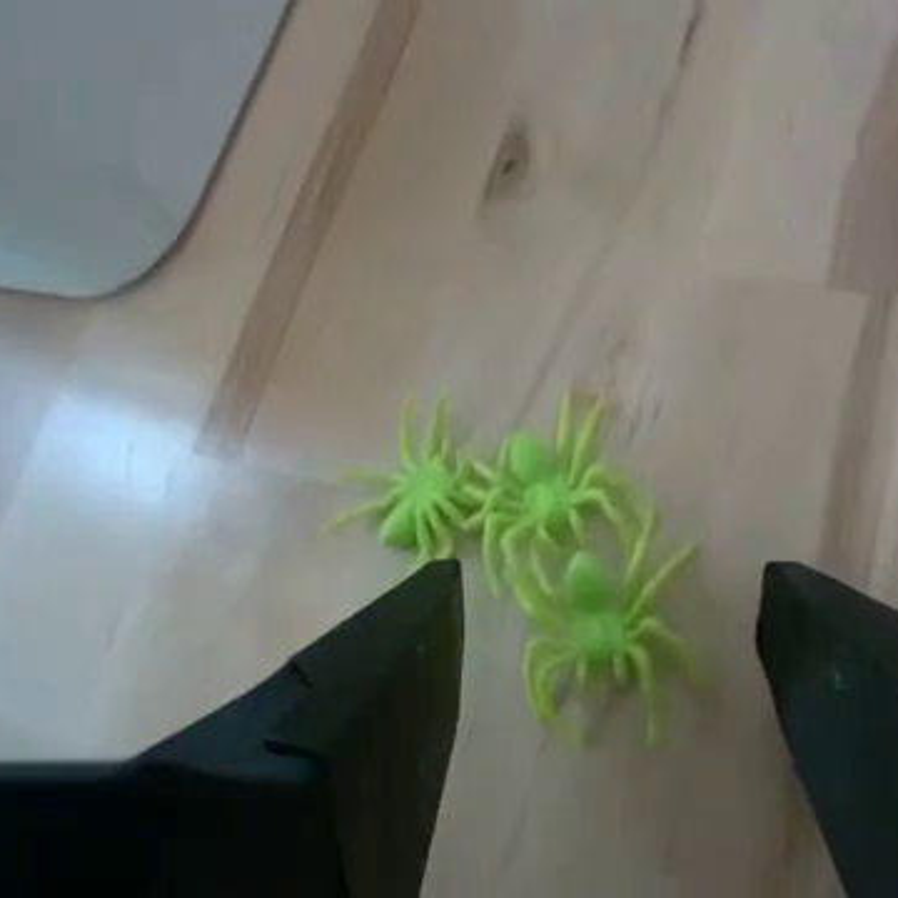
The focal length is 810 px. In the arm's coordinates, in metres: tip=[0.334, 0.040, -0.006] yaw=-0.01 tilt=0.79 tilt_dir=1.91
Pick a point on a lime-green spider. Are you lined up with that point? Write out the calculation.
Lime-green spider: pixel (422, 502)
Spot straight below the gripper: (618, 597)
Error right in the image ≈ -0.030 m
Error up in the image ≈ 0.016 m
Image right, in the arm's axes = (cos(yaw), sin(yaw)) = (cos(-0.01), sin(-0.01)) = (1.000, -0.010)
Image up, in the arm's axes = (-sin(yaw), cos(yaw)) = (0.010, 1.000)
Move = error right × image right + error up × image up = -0.030 × (1.000, -0.010) + 0.016 × (0.010, 1.000) = (-0.030, 0.016) m
Target = tip + move = (0.334, 0.040) + (-0.030, 0.016) = (0.304, 0.056) m
Length of the move = √((-0.030)² + 0.016²) = 0.034 m
Lined up (within 0.02 m)? 0.034 ≥ 0.02, so no
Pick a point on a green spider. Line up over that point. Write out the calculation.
Green spider: pixel (550, 485)
Spot straight below the gripper: (618, 597)
Error right in the image ≈ -0.010 m
Error up in the image ≈ 0.017 m
Image right, in the arm's axes = (cos(yaw), sin(yaw)) = (cos(-0.01), sin(-0.01)) = (1.000, -0.010)
Image up, in the arm's axes = (-sin(yaw), cos(yaw)) = (0.010, 1.000)
Move = error right × image right + error up × image up = -0.010 × (1.000, -0.010) + 0.017 × (0.010, 1.000) = (-0.010, 0.017) m
Target = tip + move = (0.334, 0.040) + (-0.010, 0.017) = (0.324, 0.057) m
Length of the move = √((-0.010)² + 0.017²) = 0.01972 m
Lined up before moving (within 0.02 m)? 0.01972 < 0.02, so yes
